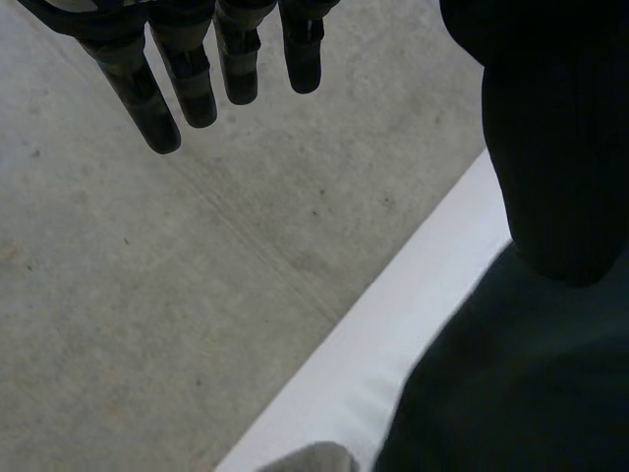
- What distance separates the spot at pixel x=239, y=383 from the camera? Roughly is fine.
- That's 57cm.
- quick q: the spot at pixel x=344, y=290 under 100cm from the cam?
- Yes
- How far away from the viewer does the spot at pixel x=46, y=401 sit? Roughly is fine.
- I'd estimate 50cm.
- Need the closer of the spot at pixel x=32, y=271 and the spot at pixel x=165, y=88 to the camera.
- Closer: the spot at pixel x=32, y=271
- Determine whether the spot at pixel x=127, y=228 is positioned at a distance of less than 40cm from the camera.
- No
- How far away from the viewer does the spot at pixel x=170, y=366 sit? Roughly is fine.
- Close to 55cm.
- Not the pixel distance, the real one: how far is the spot at pixel x=170, y=366 from the spot at pixel x=46, y=401? Roughly is fine.
- About 16cm, straight-line.
- How much distance lies between the spot at pixel x=165, y=88 and the spot at pixel x=32, y=271, point to point? Roughly is fine.
- That's roughly 33cm.
